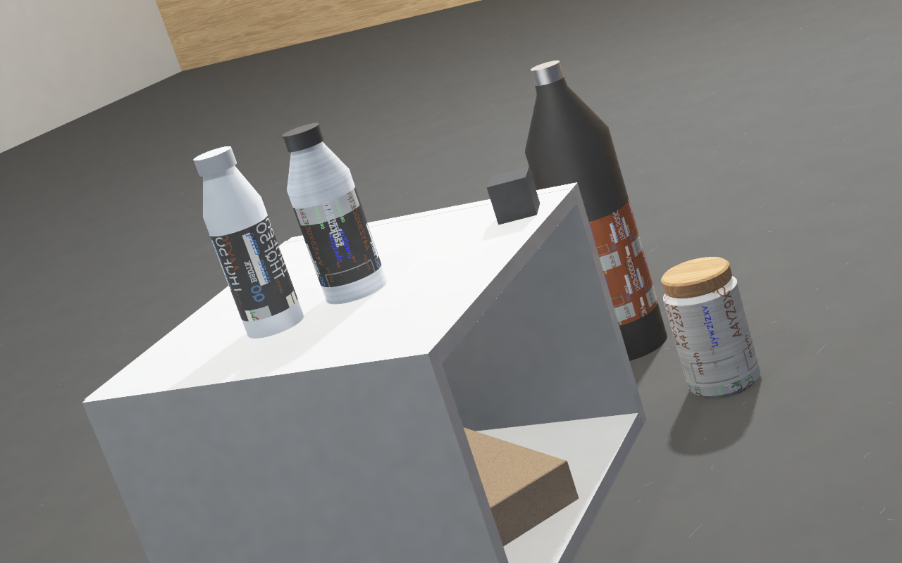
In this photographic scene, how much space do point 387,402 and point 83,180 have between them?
293.1 cm

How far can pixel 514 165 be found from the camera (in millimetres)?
2425

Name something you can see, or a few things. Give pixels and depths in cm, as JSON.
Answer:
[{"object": "cube", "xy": [513, 195], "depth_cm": 119.0}]

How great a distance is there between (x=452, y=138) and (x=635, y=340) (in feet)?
4.547

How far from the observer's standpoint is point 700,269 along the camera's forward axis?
129.8 centimetres

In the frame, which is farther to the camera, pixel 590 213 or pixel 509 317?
pixel 590 213

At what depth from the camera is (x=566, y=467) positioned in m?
1.169

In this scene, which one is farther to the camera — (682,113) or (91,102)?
(91,102)

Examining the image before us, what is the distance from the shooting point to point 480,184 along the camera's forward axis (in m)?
2.365

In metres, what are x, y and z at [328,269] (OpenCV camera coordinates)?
(-0.097, -0.009, 1.116)

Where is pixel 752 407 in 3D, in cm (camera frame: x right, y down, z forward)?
(27.0, 11.3, 127.3)

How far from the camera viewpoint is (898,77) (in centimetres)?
219.0

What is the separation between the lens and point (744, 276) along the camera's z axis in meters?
1.589

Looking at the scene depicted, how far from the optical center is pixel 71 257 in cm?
284.0

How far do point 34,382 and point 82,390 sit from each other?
152 millimetres

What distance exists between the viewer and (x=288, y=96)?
13.254ft

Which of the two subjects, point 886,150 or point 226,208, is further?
point 886,150

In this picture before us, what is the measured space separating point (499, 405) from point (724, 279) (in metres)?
0.245
